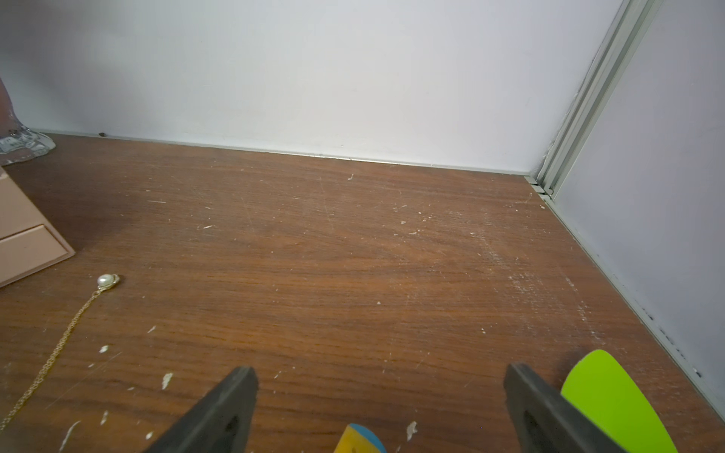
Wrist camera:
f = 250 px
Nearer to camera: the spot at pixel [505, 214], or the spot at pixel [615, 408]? the spot at pixel [615, 408]
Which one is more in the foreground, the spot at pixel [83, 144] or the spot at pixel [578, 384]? the spot at pixel [578, 384]
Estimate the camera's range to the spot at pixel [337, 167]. 455 millimetres
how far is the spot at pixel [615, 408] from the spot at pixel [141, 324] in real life 390 millimetres
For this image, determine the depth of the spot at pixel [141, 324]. 210 millimetres
